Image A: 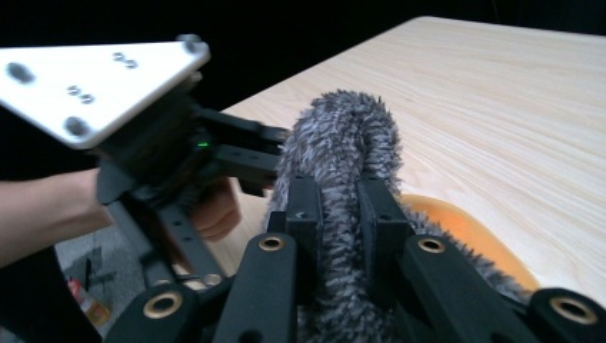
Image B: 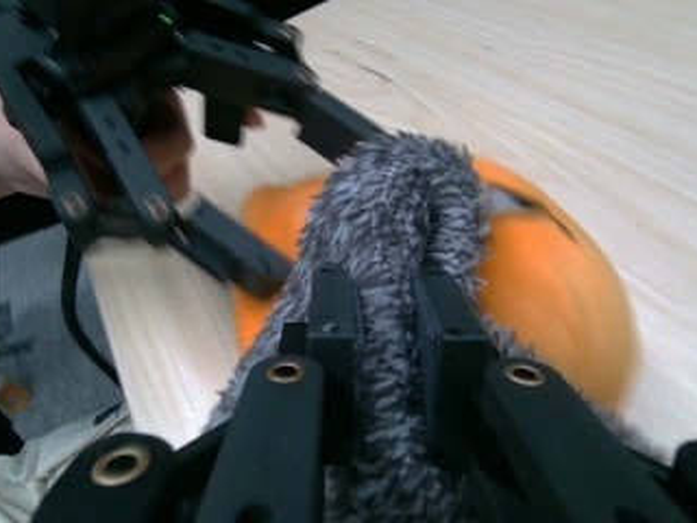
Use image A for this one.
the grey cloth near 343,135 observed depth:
8.7 centimeters
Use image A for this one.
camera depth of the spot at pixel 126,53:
12.5 centimeters
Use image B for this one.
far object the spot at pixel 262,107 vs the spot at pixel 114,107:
the spot at pixel 262,107
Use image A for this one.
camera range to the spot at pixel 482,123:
33.4 centimeters
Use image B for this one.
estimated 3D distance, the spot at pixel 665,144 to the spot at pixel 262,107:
22.8 centimeters
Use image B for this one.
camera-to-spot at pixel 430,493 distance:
7.7 centimeters
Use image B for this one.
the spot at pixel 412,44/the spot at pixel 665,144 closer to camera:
the spot at pixel 665,144
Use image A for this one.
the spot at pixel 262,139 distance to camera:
17.5 centimeters
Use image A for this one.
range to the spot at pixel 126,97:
11.7 centimeters
